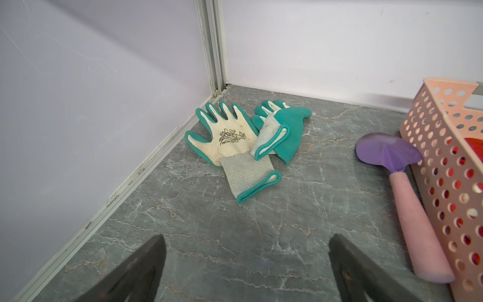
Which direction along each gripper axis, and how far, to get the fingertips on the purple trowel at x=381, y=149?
197 millimeters right, then 21 millimeters down, then 152 millimeters forward
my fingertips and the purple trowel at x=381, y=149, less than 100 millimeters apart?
No
